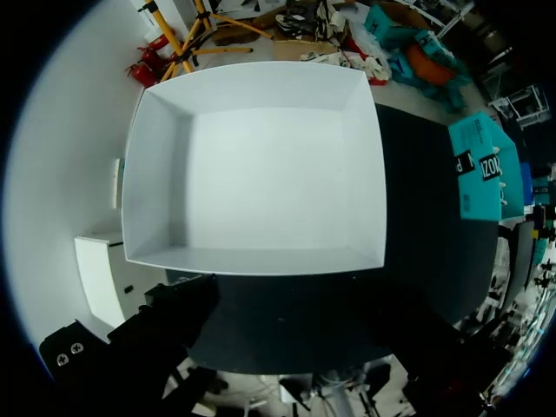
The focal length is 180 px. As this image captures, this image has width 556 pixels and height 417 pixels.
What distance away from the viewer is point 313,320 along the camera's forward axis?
1.145 ft

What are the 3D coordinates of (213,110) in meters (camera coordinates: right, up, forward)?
(-0.152, 0.223, 0.334)

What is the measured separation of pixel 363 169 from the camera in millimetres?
263

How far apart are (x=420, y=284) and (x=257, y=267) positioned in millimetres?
425

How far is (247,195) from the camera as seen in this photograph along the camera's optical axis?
0.343 metres

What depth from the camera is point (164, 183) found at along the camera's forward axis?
31.9cm

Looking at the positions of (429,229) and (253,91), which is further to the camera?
(429,229)

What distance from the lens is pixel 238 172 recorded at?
342 mm

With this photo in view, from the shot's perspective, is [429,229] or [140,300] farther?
[140,300]

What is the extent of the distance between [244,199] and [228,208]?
0.120 ft

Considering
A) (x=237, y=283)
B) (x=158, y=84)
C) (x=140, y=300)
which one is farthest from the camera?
(x=140, y=300)

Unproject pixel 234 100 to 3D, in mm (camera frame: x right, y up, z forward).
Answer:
(-97, 223, 305)

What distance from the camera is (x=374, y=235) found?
0.230 metres

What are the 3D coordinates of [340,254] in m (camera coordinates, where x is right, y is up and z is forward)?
(0.096, -0.069, 0.289)

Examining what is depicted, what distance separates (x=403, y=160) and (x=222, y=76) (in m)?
0.409

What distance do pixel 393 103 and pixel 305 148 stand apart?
4.533ft

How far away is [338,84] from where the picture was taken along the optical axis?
0.248 meters

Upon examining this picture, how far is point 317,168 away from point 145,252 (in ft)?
1.183

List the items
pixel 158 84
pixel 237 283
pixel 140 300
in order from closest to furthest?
pixel 158 84
pixel 237 283
pixel 140 300

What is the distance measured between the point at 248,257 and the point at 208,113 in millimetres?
318

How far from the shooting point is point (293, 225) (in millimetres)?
345

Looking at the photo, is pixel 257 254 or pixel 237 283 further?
pixel 237 283

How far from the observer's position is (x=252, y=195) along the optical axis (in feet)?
1.125
